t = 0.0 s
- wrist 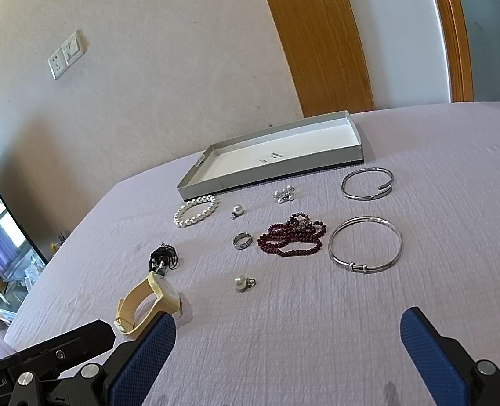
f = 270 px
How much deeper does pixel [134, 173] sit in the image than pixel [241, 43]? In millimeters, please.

266 mm.

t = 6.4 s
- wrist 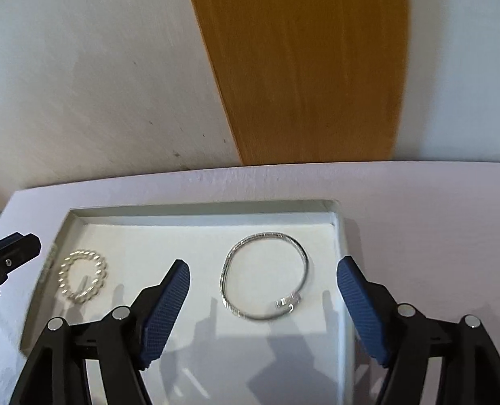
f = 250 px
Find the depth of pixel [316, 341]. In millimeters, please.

143 mm.

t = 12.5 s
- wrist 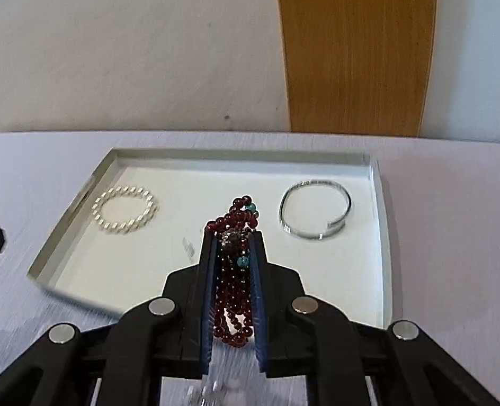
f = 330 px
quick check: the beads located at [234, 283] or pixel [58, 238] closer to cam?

The beads located at [234, 283].

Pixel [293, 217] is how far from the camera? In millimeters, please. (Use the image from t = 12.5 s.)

297 mm.

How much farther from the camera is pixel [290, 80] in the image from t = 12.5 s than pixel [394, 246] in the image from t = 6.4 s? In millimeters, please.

171 mm.

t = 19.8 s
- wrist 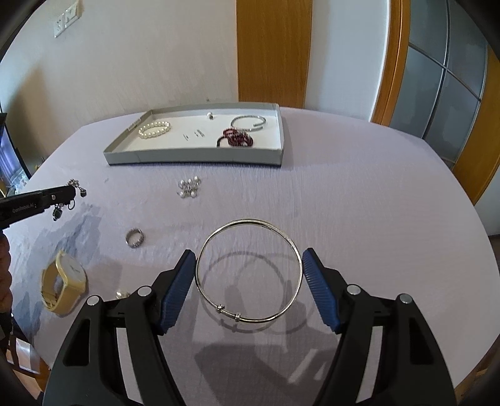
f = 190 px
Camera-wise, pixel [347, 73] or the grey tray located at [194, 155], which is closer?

The grey tray located at [194, 155].

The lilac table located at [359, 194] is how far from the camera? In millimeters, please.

224 mm.

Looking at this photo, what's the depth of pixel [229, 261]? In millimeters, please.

167 mm.

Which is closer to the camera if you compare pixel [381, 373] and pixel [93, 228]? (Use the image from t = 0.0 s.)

Pixel [381, 373].

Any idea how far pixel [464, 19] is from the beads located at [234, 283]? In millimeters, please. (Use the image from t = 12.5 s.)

344 mm.

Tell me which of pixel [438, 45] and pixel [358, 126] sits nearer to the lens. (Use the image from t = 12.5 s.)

Pixel [438, 45].

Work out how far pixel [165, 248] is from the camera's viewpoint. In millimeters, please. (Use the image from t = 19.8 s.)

174 mm.

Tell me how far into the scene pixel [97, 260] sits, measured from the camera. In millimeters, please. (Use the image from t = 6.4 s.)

227 mm.

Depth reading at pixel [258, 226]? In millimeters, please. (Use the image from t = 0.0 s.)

314 mm.

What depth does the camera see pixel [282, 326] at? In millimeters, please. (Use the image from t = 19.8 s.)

128 mm.

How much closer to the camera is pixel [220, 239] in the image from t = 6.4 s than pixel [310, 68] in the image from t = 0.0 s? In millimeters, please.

309 mm.

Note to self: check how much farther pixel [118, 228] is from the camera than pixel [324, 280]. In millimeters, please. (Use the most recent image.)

105 mm.

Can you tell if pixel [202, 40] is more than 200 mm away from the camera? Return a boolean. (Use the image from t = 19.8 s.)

True

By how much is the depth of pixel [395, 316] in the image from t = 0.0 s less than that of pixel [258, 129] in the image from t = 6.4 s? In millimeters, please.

69 mm.

